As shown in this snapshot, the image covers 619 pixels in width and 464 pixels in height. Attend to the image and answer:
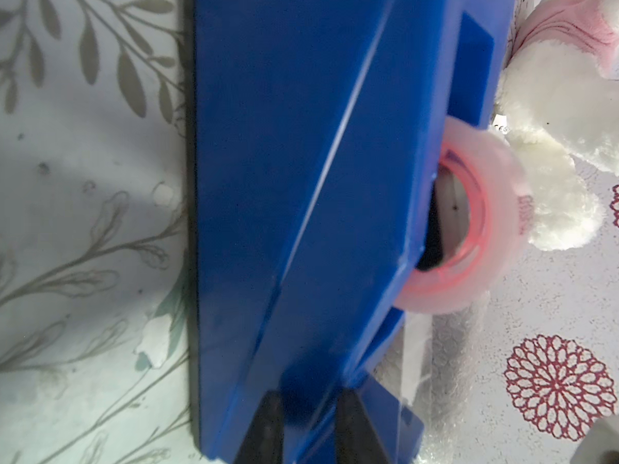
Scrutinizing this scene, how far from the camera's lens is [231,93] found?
0.081 metres

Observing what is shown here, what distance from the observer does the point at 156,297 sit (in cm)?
9.9

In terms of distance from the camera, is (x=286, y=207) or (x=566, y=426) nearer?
(x=286, y=207)

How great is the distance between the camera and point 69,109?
0.070 m

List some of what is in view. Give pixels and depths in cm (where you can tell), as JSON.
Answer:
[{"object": "tape roll", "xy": [499, 236]}, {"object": "blue tape dispenser", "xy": [298, 144], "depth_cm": 7.4}]

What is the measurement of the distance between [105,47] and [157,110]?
1.6 cm

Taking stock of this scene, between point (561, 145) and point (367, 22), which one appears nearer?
point (367, 22)

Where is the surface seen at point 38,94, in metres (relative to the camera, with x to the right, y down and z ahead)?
(-0.052, -0.025, 0.066)

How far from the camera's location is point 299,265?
3.28 inches

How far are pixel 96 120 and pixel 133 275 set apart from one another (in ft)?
0.123

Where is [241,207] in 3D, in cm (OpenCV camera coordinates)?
(-1.7, -0.6, 8.8)

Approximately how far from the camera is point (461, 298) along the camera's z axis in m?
0.084

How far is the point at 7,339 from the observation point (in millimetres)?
73

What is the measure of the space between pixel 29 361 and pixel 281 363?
5.6 cm

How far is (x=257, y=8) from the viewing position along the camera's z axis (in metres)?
0.072

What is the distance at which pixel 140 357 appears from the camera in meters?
0.101

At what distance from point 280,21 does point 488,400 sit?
847 millimetres

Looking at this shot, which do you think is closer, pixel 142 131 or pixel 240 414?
pixel 142 131
